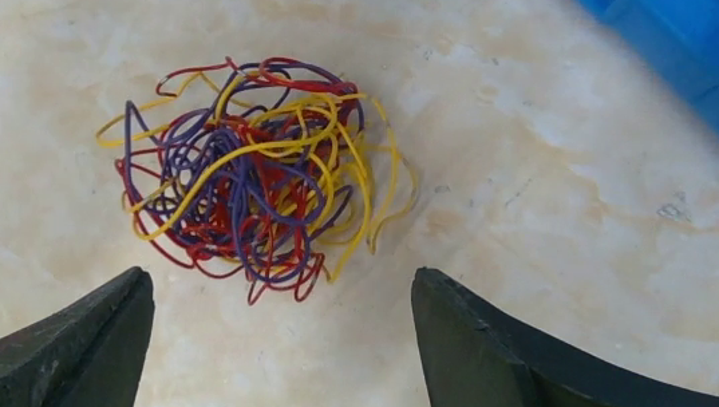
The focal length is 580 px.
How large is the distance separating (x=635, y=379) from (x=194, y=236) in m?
0.170

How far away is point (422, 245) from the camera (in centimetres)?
24.9

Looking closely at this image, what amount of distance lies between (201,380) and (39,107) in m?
0.164

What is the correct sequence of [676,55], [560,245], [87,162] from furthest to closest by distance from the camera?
1. [87,162]
2. [560,245]
3. [676,55]

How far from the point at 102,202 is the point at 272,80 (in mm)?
113

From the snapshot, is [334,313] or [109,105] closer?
[334,313]

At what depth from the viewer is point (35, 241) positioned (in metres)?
0.280

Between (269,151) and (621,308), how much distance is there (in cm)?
14.8

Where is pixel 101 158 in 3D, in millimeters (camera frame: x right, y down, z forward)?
(-130, -22, 278)

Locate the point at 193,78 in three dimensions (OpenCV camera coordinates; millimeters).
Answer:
(-81, -61, 273)

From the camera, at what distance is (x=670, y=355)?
23.0 centimetres

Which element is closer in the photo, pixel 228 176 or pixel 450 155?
pixel 228 176

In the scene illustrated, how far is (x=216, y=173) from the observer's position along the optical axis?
207 mm

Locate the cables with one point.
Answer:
[252, 178]

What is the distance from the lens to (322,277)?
0.255 metres

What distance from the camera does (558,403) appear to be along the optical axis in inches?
2.89

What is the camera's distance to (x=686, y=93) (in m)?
0.212

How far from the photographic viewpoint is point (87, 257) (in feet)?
0.901
